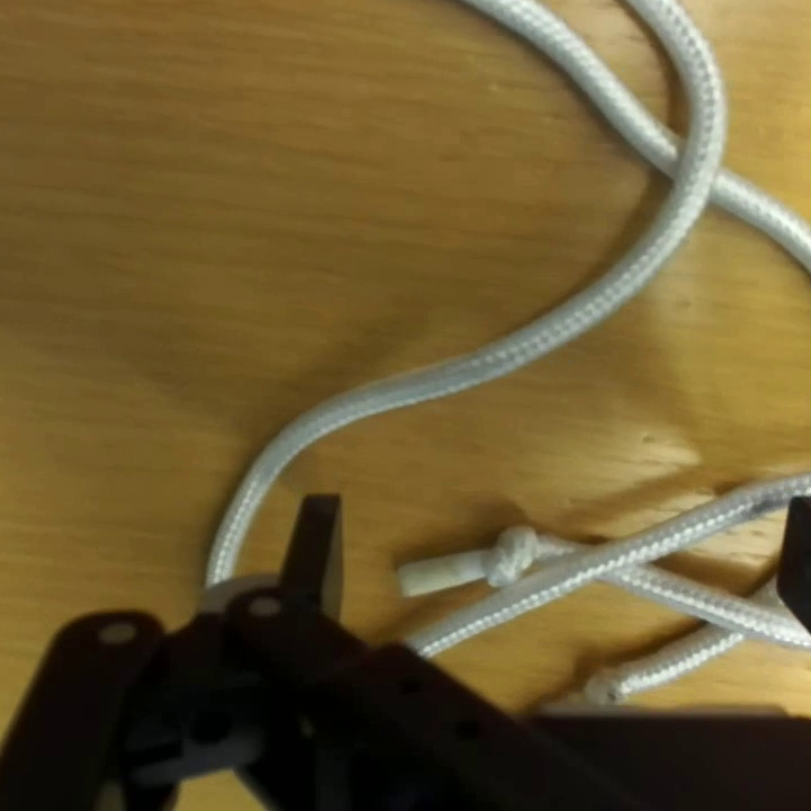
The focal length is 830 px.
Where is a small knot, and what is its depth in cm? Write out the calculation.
Position in the image: (513, 555)
Opposite edges: (497, 587), (527, 526)
Span in the image = √((527 − 497)² + (587 − 526)²) = 68 px
Physical span ≈ 1.5 cm
Distance = focal length × physical span ÷ span in the image = 830 × 1.5 ÷ 68 = 18.3 cm
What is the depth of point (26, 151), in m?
0.16
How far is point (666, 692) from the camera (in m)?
0.20
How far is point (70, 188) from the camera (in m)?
0.16
